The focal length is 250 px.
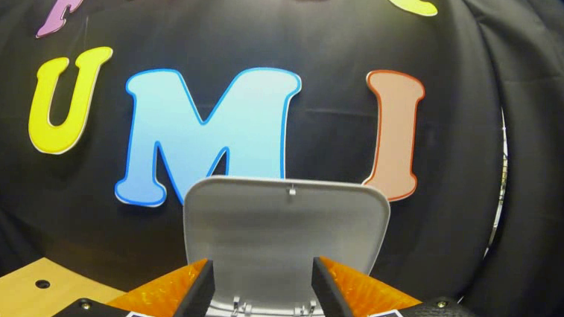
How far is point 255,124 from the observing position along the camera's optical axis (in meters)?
0.404

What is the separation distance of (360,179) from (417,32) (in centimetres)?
45.9

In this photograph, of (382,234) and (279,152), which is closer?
(382,234)

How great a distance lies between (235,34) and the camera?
417mm

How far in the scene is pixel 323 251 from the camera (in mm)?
202

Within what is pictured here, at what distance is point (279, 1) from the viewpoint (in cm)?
43.2

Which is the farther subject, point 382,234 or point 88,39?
point 88,39

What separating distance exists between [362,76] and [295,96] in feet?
0.495

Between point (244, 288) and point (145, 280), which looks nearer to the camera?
point (244, 288)

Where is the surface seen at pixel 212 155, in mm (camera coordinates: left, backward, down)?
(119, -398, -7)

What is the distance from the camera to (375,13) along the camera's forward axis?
0.448 metres

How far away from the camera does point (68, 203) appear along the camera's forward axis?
0.387m

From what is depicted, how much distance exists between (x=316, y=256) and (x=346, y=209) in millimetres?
60

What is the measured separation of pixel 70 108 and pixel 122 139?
0.194 meters

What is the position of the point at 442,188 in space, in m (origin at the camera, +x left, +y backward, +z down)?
(-0.379, -0.463, 0.078)

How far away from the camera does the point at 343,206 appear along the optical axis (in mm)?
191

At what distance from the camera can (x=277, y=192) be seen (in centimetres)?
18.8

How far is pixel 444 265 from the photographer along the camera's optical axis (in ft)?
1.481

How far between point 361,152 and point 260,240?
304mm

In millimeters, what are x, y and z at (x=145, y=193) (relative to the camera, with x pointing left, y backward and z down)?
(258, -395, 75)

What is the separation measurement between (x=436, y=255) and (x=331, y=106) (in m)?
0.490
